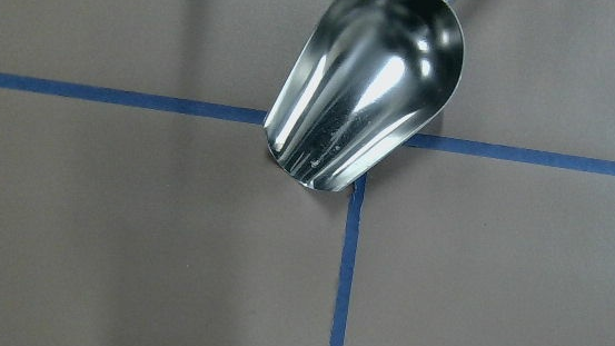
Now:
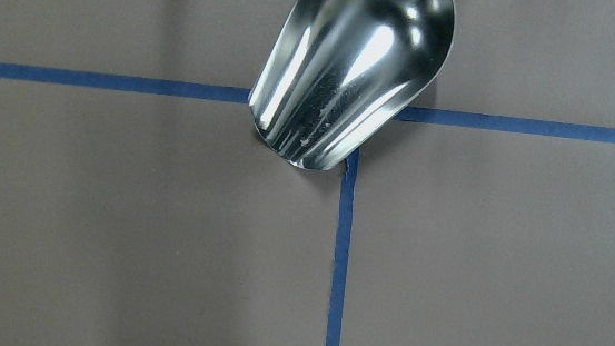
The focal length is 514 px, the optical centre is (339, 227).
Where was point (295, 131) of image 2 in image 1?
[306, 153]
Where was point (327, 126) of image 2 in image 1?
[337, 149]
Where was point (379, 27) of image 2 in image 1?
[391, 58]
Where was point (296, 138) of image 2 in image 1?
[307, 160]
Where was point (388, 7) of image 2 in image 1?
[400, 39]
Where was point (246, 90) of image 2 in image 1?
[261, 112]
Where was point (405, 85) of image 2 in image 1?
[414, 113]
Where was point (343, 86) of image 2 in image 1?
[354, 112]
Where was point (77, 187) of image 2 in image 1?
[92, 199]
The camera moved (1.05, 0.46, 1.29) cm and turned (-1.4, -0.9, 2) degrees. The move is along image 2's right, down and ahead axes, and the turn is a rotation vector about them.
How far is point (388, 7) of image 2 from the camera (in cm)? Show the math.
Match in image 1: (400, 39)
Lens distortion: small
Without the rotation = (400, 39) rotated by (1.4, 0.9, -2) degrees = (402, 22)
Shift in y = 22 − 7 = 15 px
Pixels from centre = 22 − 227 = -205 px
Depth = (focal length × move down − pixels from centre × move ahead) ÷ shift = (514 × 0.46 − (-205) × 1.29) ÷ 15 = (236.44 − (-264.45)) ÷ 15 = 500.89 ÷ 15 = 33.4 cm
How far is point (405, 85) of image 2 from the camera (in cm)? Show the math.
Match in image 1: (414, 113)
Lens distortion: small
Without the rotation = (414, 113) rotated by (1.4, 0.9, -2) degrees = (418, 97)
Shift in x = 418 − 405 = 13 px
Pixels from centre = 418 − 339 = 79 px
Depth = (focal length × move right − pixels from centre × move ahead) ÷ shift = (514 × 1.05 − 79 × 1.29) ÷ 13 = (539.7 − 101.91) ÷ 13 = 437.79 ÷ 13 = 33.7 cm
